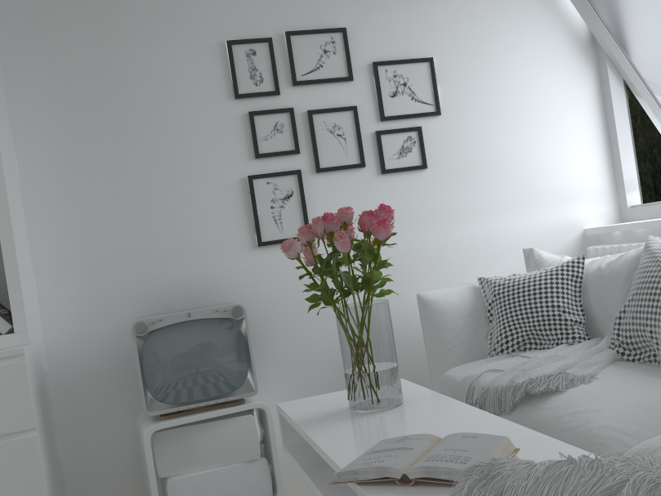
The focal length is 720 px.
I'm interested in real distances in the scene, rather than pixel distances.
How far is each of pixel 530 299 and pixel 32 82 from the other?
2158 millimetres

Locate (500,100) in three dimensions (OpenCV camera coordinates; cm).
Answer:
(80, -69, 341)

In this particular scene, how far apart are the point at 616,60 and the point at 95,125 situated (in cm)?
241

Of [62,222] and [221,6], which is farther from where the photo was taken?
[221,6]

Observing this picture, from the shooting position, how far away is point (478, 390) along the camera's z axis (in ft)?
8.20

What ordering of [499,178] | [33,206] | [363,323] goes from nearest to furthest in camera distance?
[363,323]
[33,206]
[499,178]

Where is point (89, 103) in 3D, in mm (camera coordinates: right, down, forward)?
(-978, -587, 2971)

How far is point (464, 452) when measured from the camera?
1.44 m

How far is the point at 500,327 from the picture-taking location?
2879mm

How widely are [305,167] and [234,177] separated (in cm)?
31

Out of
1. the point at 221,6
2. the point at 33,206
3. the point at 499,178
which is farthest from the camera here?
the point at 499,178

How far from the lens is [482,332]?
2.98 m

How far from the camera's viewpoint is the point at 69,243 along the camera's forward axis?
2.93 metres

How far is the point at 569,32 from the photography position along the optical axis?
138 inches

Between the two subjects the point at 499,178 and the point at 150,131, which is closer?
the point at 150,131

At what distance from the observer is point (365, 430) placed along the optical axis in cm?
188

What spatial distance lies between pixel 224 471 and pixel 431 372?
0.93 meters

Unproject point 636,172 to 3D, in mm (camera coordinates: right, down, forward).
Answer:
(1483, -365, 3493)

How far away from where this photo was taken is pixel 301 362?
313cm

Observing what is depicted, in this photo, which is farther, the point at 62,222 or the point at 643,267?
the point at 62,222

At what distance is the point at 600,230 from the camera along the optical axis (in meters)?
3.37

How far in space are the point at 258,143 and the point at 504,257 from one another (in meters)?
1.25

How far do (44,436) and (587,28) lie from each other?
302cm
